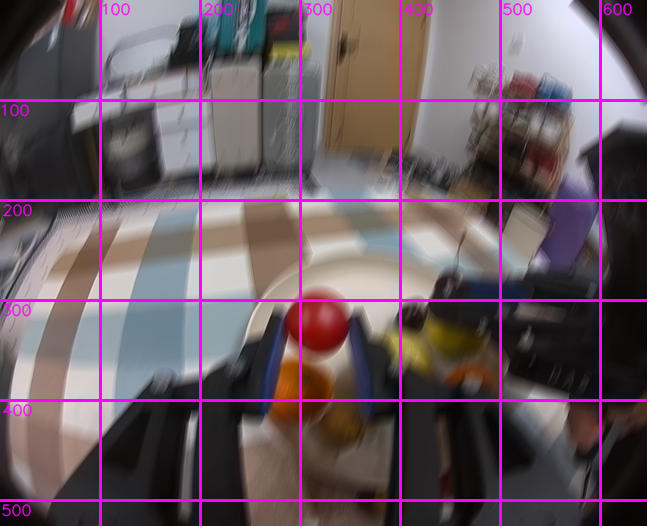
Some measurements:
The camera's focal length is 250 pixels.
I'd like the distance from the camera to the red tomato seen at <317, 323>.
Its depth is about 11.0cm.

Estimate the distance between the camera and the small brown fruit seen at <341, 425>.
Depth: 13.2cm.

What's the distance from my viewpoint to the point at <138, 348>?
Approximately 18.1cm.

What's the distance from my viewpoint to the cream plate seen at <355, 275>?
About 26.9cm from the camera.

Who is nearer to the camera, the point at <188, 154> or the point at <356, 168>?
the point at <188, 154>

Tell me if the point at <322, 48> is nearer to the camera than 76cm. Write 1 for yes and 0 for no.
0

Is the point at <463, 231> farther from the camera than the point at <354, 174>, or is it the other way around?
the point at <354, 174>

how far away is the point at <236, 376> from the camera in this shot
Close to 7.0cm.

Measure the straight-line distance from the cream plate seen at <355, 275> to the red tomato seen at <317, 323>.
Straight line: 16.4cm.

